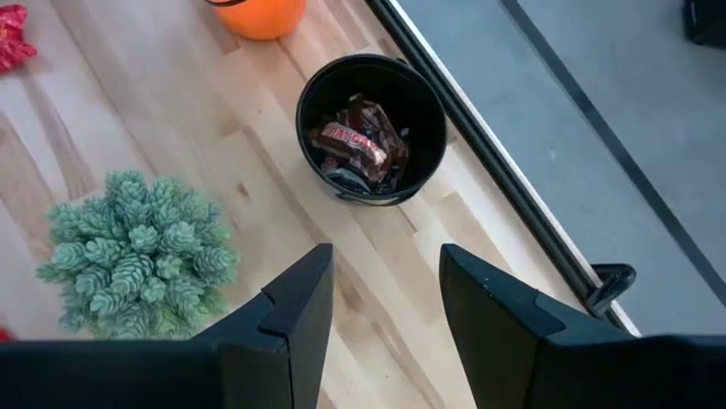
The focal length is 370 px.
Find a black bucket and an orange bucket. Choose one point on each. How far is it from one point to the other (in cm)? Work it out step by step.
Black bucket: at (371, 74), depth ≈ 38.3 cm
Orange bucket: at (261, 18), depth ≈ 41.1 cm
Gap in the image plane ≈ 14.2 cm
Depth gap = 41.1 - 38.3 = 2.8 cm
Distance = √(gap in the image plane² + depth gap²) = √(14.2² + 2.8²) = 14.5 cm
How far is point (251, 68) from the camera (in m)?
0.464
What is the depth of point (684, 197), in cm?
155.6
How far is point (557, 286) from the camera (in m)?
0.463
